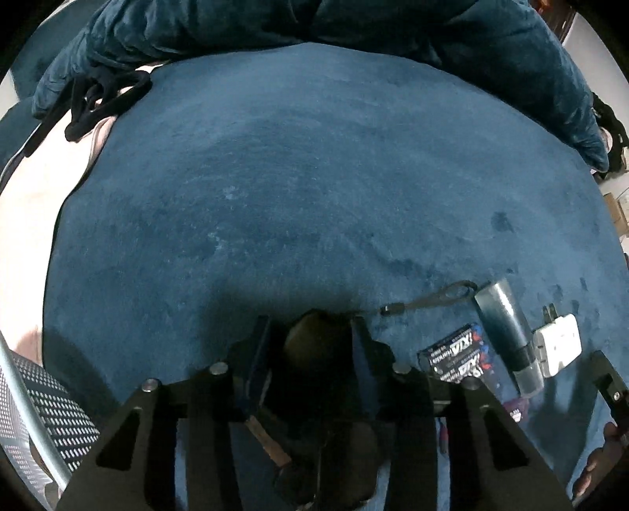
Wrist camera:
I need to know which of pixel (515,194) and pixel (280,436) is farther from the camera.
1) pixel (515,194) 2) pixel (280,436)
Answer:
1
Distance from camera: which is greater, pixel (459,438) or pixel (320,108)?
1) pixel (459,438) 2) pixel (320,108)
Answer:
2
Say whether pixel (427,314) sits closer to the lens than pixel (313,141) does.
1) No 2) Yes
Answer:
2
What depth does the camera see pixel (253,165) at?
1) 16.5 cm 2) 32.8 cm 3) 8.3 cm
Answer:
1
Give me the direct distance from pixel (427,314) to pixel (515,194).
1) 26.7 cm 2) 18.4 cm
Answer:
2
